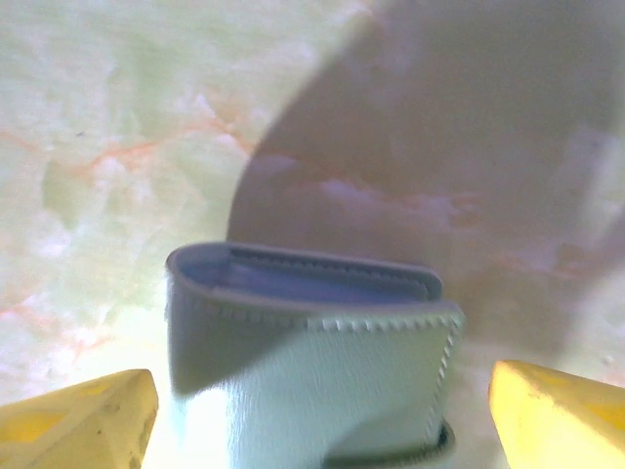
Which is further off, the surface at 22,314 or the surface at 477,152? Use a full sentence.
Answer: Depth comparison of the surface at 22,314 and the surface at 477,152: the farther is the surface at 22,314.
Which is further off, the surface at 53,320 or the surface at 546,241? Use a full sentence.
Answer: Depth comparison of the surface at 53,320 and the surface at 546,241: the farther is the surface at 53,320.
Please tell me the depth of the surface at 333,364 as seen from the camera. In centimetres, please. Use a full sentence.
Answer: Looking through the camera, the surface at 333,364 is about 8.1 cm away.
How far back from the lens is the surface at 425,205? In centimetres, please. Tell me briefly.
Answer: The surface at 425,205 is at a depth of 9.9 cm.
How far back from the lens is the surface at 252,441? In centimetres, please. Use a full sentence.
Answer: The camera sees the surface at 252,441 at a depth of 8.7 cm.
